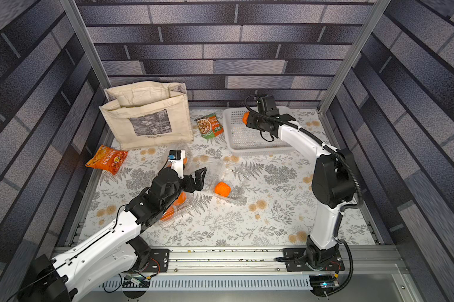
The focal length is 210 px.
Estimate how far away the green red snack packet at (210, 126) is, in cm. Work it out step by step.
Endpoints: (204, 115), (215, 138)
Physical span ≈ 14.0 cm
Span in the image = sqrt((215 - 204)^2 + (138 - 115)^2) = 25 px
Distance from the camera = focal length * physical span / span in the image = 210 * 14.0 / 25 = 117.6 cm
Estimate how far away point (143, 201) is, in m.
0.595
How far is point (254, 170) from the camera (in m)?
0.987
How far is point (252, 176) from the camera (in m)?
0.969
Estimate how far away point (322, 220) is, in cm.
60.0
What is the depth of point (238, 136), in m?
1.111
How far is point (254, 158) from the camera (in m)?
1.029
